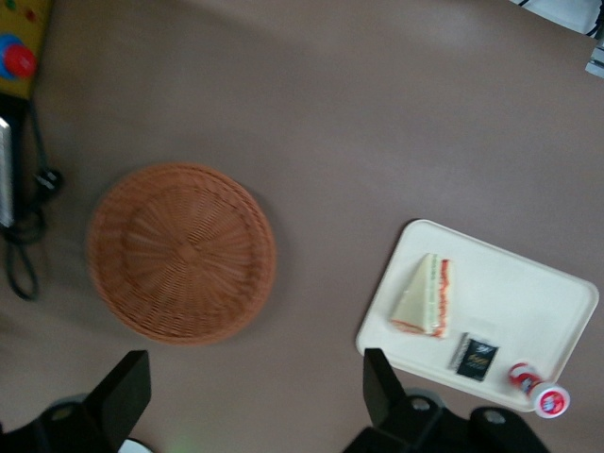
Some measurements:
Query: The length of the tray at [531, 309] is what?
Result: 0.377 metres
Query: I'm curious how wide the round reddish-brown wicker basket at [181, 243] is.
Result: 0.291 metres
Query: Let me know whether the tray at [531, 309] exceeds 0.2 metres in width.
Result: yes
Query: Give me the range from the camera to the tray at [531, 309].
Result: 0.654 metres
